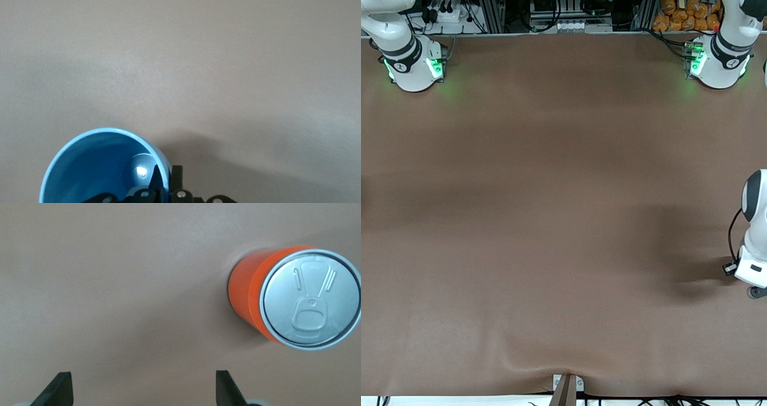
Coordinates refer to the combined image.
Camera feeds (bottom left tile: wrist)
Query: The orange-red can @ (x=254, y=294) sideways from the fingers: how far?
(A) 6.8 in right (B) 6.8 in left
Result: A
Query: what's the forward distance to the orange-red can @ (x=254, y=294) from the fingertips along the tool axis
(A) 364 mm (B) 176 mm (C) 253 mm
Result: C
